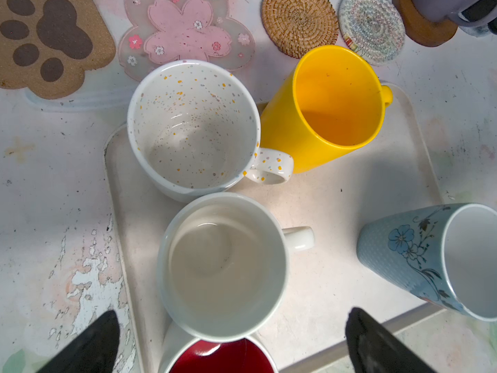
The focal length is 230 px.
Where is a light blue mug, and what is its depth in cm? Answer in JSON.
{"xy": [423, 237], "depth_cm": 19.1}
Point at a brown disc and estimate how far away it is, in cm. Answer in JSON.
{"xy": [299, 16], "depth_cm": 30.0}
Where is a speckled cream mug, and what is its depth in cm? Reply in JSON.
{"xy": [193, 114], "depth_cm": 23.1}
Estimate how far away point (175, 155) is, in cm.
23.7
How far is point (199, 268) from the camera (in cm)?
23.0
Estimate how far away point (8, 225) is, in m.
0.206
